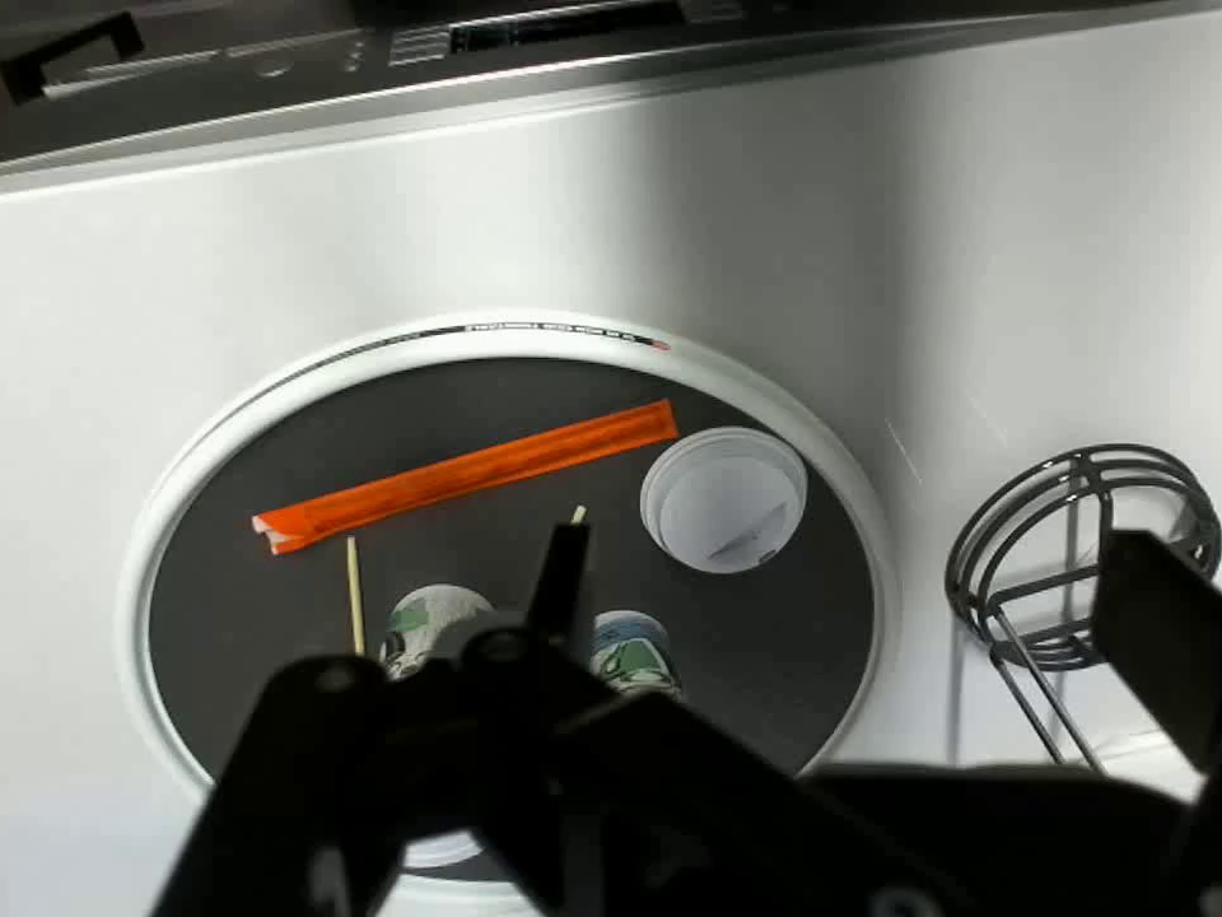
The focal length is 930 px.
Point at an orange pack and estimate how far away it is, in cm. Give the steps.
Location: (471, 474)
Opposite edges: (265, 536), (674, 416)
Apparent span = √((674 − 265)² + (536 − 416)²) = 426 px
Physical span ≈ 22.5 cm
Depth = focal length × physical span / apparent span = 930 × 22.5 / 426 = 49.1 cm
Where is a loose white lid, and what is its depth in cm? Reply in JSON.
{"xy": [724, 502], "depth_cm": 50.2}
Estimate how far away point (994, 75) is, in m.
0.42
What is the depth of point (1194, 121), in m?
0.45
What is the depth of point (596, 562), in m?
0.53
